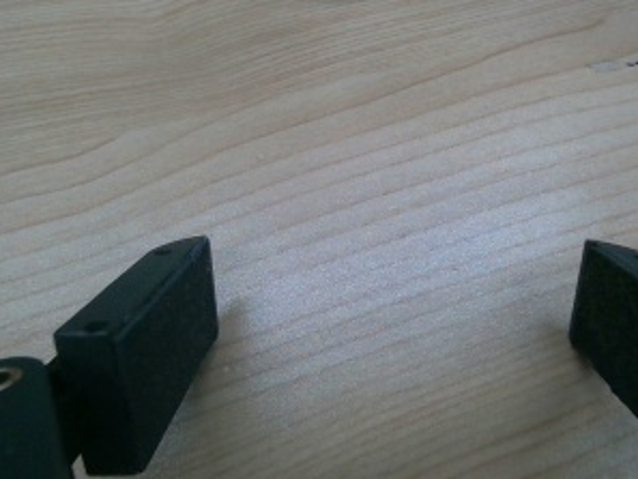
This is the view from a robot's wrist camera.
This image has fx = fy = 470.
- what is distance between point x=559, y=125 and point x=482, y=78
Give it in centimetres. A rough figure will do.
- The distance is about 3 cm.
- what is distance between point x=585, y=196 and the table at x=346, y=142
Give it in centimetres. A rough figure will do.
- The distance is about 8 cm.
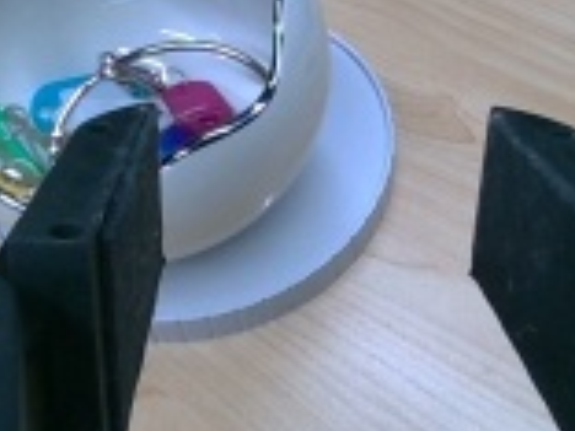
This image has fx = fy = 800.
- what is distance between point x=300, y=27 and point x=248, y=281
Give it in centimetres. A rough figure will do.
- The distance is about 9 cm.
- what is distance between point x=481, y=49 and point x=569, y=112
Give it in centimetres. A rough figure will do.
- The distance is about 5 cm.
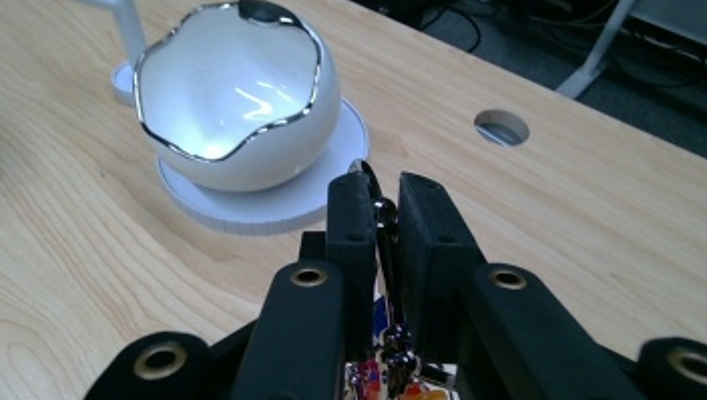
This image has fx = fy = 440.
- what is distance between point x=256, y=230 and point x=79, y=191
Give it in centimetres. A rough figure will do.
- The distance is about 14 cm.
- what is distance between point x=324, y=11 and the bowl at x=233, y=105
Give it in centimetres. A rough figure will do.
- The distance is about 24 cm.
